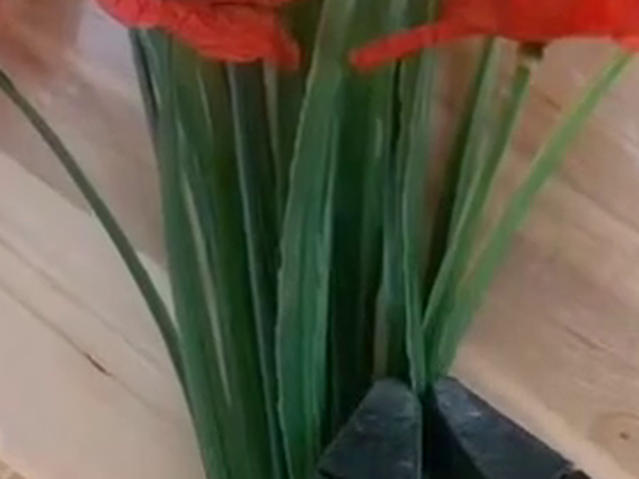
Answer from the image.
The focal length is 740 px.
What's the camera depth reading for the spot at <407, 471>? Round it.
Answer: ~7 centimetres.
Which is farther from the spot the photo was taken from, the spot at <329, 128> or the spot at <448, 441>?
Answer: The spot at <329, 128>.
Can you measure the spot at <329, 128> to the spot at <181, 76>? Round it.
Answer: ~2 centimetres.
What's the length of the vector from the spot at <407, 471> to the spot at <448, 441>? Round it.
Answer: ~1 centimetre.
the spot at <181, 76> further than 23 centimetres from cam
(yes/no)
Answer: No.
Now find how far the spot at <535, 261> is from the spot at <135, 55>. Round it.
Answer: ~6 centimetres.
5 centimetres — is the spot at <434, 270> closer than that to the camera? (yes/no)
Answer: No.
